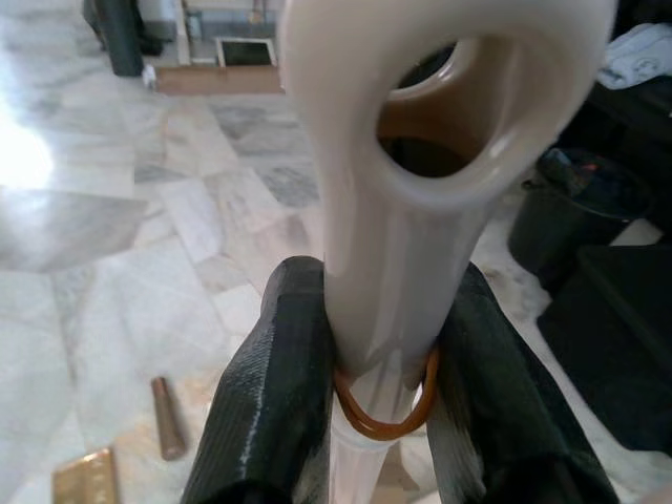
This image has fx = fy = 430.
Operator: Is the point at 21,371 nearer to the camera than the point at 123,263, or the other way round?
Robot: The point at 21,371.
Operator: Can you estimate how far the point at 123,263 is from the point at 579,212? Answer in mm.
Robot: 1154mm.
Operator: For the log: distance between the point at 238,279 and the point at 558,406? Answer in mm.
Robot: 1082mm.
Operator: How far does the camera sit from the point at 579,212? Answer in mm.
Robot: 1051mm.
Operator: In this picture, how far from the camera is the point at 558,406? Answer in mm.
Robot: 65mm.
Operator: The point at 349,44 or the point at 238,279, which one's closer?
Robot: The point at 349,44.
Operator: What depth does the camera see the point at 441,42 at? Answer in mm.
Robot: 63mm.
